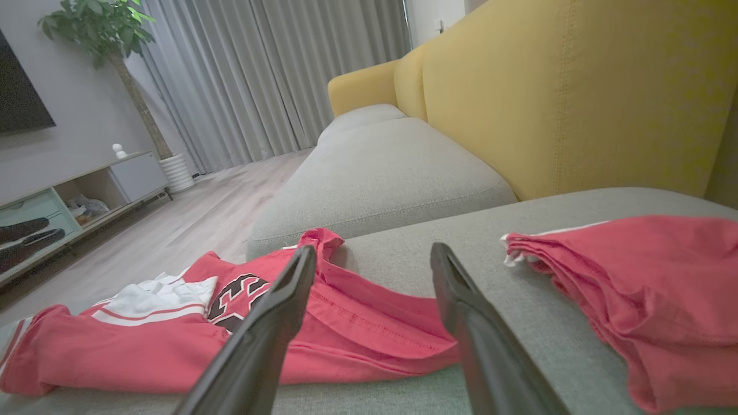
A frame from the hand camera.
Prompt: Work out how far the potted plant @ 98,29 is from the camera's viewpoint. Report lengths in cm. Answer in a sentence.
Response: The potted plant @ 98,29 has a depth from the camera of 223.2 centimetres.

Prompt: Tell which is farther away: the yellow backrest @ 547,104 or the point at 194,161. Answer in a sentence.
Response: When the yellow backrest @ 547,104 and the point at 194,161 are compared by camera distance, the farther is the point at 194,161.

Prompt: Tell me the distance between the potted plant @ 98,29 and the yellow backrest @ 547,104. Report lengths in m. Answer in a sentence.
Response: The actual distance between the potted plant @ 98,29 and the yellow backrest @ 547,104 is close to 3.447 metres.

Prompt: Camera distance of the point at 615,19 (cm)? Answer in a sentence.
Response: The distance between the lens and the point at 615,19 is 35.4 centimetres.

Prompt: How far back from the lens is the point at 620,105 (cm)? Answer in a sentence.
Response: The distance between the lens and the point at 620,105 is 39.6 centimetres.

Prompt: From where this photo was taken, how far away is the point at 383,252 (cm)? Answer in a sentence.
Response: From the viewpoint of this photo, the point at 383,252 is 32.5 centimetres away.

